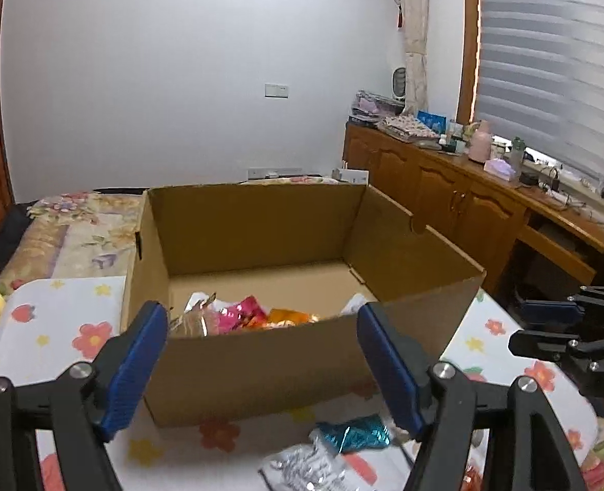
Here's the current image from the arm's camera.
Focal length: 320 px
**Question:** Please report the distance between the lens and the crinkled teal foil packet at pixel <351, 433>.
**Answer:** Depth: 22.7 cm.

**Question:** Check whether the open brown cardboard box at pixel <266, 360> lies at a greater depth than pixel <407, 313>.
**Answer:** No.

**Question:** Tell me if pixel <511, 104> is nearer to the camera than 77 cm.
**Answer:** No.

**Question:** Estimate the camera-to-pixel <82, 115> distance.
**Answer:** 151.4 cm, roughly.

